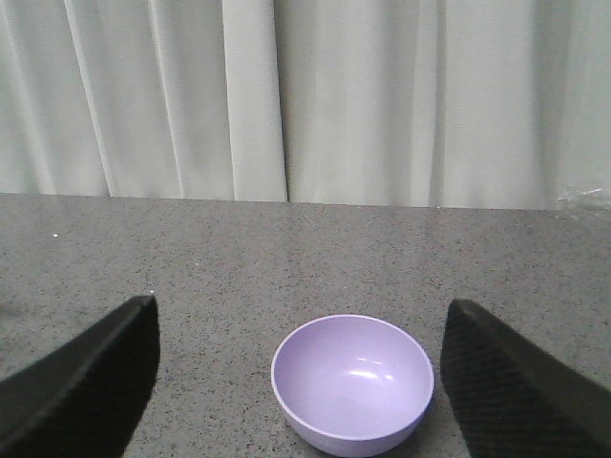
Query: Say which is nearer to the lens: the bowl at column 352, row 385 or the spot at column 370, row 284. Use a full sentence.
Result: The bowl at column 352, row 385 and the spot at column 370, row 284 differ in depth, and the closer of them is the bowl at column 352, row 385.
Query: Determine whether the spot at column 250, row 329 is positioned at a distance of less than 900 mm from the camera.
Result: Yes.
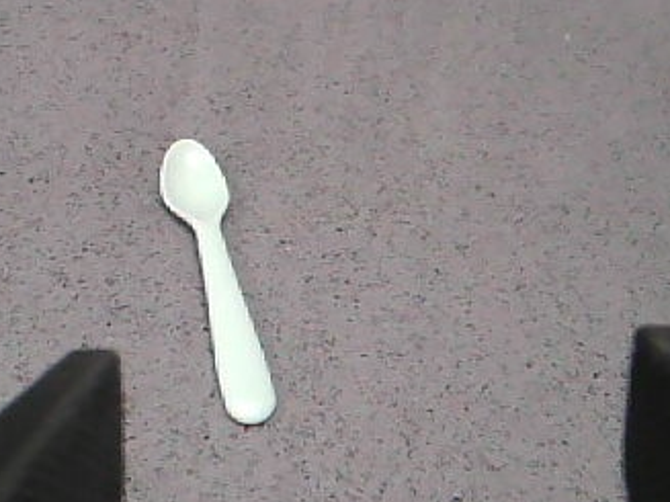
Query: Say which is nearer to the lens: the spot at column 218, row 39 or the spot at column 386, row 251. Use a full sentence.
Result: The spot at column 218, row 39 and the spot at column 386, row 251 differ in depth, and the closer of them is the spot at column 386, row 251.
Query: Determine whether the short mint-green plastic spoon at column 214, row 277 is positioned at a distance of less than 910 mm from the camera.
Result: Yes.
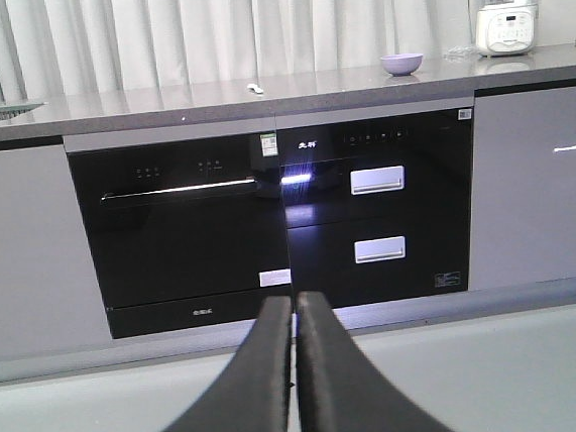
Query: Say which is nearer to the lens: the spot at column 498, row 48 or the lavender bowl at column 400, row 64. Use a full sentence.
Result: The spot at column 498, row 48 and the lavender bowl at column 400, row 64 differ in depth, and the closer of them is the lavender bowl at column 400, row 64.
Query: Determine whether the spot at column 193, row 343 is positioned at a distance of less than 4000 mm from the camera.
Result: Yes.
